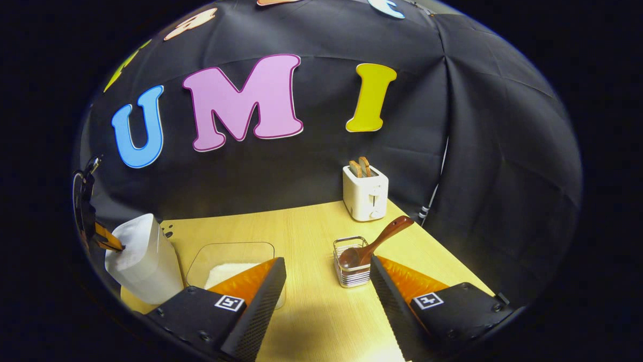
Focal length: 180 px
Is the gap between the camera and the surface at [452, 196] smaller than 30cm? no
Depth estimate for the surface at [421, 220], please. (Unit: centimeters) That's 75.4cm.
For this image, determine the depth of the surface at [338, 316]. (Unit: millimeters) 248mm.
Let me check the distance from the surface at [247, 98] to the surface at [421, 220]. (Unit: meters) Just about 0.937m.
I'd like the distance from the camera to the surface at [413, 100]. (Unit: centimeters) The surface at [413, 100] sits about 52.1cm away.
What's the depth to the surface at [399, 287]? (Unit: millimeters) The camera is 82mm from the surface at [399, 287].
